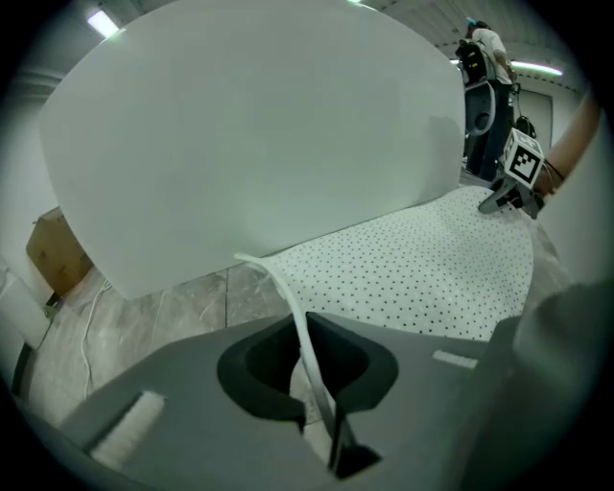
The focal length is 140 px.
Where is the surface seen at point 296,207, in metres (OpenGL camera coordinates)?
(-0.018, 0.081, -0.325)

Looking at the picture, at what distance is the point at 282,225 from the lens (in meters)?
0.34

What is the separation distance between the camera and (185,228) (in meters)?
0.26

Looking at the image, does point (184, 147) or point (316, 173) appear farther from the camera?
point (316, 173)

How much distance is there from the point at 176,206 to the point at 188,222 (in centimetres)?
4.1

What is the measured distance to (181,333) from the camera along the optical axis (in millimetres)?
225

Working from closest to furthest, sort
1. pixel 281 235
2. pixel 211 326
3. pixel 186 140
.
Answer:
pixel 186 140 < pixel 211 326 < pixel 281 235

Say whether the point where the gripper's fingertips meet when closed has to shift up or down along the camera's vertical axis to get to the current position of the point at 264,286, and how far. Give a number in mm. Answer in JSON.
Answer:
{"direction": "down", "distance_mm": 41}

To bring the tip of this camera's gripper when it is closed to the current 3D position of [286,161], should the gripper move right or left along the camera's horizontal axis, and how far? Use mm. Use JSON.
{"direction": "left", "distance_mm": 44}

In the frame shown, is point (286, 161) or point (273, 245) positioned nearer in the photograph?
point (286, 161)

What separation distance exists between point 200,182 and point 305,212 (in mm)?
231

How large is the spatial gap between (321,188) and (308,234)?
121 mm

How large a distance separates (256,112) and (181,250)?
333 millimetres

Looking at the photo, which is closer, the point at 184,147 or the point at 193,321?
the point at 184,147

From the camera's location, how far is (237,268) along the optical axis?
0.35m

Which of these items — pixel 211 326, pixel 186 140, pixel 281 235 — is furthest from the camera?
pixel 281 235

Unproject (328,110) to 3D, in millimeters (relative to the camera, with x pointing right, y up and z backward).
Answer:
(48, 266, -228)

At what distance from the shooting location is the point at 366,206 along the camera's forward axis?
0.39 meters

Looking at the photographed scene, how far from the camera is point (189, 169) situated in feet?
0.68

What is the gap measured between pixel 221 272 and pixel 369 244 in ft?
1.19

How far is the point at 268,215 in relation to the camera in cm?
31.3

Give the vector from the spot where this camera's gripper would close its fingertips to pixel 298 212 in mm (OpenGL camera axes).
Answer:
(-22, 125, -224)

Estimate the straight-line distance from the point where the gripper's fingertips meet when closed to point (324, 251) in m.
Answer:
0.17

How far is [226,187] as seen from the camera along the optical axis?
0.822 feet

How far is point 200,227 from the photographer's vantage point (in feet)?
0.89

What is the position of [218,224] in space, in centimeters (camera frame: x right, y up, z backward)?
(-18.7, 3.9, -28.5)

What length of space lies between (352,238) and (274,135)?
0.833ft
